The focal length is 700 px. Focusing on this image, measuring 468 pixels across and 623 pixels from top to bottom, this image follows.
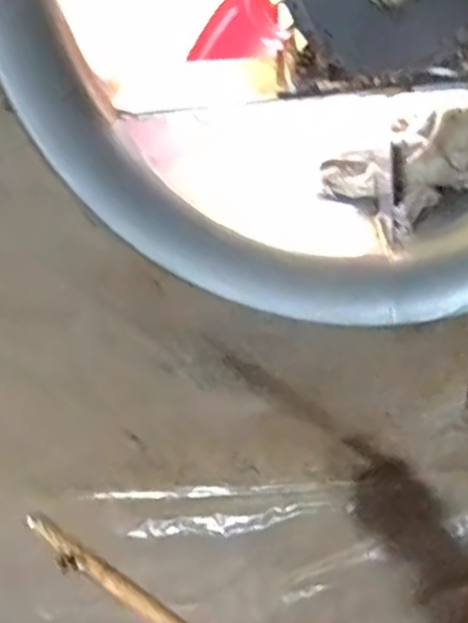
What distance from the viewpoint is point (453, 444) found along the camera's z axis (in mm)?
540

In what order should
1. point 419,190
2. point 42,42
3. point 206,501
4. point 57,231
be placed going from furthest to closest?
1. point 206,501
2. point 419,190
3. point 57,231
4. point 42,42

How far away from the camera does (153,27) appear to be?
0.524 meters

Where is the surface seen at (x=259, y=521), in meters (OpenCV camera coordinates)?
(0.022, 0.181, 0.593)

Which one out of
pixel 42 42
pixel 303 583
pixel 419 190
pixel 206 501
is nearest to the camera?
pixel 42 42

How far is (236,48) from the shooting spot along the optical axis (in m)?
0.539

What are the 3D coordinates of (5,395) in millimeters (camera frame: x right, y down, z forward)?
(-161, 61, 515)

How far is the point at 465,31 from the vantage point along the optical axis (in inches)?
14.85

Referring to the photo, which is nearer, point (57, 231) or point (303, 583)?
point (57, 231)

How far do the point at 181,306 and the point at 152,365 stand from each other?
0.058 m

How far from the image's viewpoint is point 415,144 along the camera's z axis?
49.3cm

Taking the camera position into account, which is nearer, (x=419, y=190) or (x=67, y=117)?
(x=67, y=117)

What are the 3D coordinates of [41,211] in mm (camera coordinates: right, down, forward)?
(-112, -59, 428)

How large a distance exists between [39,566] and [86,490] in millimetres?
122

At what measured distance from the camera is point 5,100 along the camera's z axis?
0.384m

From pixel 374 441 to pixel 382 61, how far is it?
287 millimetres

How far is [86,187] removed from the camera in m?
0.411

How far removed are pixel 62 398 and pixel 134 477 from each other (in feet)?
0.333

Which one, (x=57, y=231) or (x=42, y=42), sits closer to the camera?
(x=42, y=42)

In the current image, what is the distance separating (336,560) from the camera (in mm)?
643

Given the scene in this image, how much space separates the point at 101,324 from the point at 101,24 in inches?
8.93

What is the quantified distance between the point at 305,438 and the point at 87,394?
16.7 cm

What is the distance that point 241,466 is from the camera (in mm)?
559
